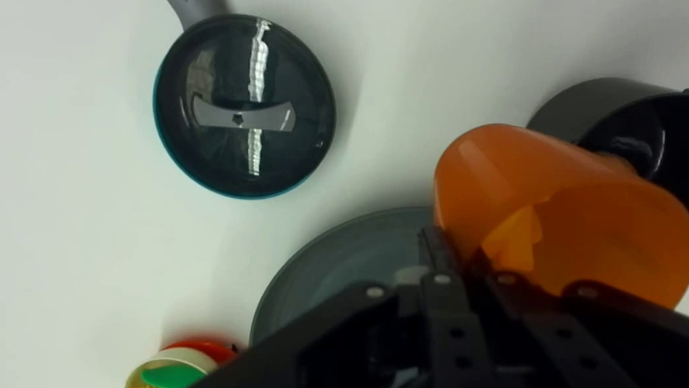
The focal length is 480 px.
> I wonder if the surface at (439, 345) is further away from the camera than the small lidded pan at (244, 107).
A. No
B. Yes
A
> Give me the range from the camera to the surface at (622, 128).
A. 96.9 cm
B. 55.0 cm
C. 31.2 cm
C
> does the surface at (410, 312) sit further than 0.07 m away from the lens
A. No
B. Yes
B
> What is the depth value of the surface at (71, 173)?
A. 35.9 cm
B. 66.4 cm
A
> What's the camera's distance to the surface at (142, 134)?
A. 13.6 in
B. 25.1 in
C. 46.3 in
A
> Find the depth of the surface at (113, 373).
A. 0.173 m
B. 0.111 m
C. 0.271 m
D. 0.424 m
D
